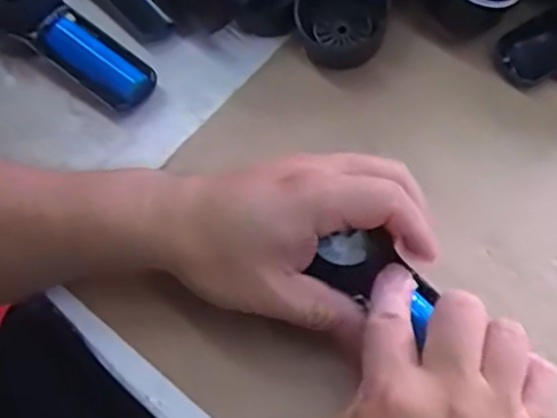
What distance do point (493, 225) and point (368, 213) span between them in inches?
4.33

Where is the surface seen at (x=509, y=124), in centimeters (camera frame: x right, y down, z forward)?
(15.0, -5.5, 46.5)

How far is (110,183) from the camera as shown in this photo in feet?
1.286

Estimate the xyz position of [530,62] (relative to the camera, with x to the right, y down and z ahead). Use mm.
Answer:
(166, -97, 470)

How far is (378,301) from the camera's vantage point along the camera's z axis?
351 millimetres

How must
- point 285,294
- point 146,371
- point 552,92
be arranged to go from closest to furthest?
1. point 285,294
2. point 146,371
3. point 552,92

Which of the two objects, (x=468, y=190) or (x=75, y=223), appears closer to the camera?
(x=75, y=223)

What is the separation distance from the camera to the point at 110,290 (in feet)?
1.403

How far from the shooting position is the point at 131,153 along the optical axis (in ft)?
1.580

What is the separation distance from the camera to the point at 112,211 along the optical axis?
1.208 ft

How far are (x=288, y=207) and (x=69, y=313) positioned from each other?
0.158 meters

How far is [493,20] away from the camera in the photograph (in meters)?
0.484

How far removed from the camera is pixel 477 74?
0.483m

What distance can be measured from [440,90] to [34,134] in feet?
0.922

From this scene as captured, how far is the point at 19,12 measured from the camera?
1.647ft

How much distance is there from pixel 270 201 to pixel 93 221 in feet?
0.311

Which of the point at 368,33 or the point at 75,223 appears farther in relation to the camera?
the point at 368,33

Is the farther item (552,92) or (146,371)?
(552,92)

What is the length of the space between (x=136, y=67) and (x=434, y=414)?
0.307m

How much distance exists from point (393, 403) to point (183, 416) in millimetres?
139

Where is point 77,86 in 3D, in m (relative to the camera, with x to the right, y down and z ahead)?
(-0.139, -0.085, 0.489)

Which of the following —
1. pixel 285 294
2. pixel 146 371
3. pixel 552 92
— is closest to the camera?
pixel 285 294

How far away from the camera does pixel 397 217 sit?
0.362 m
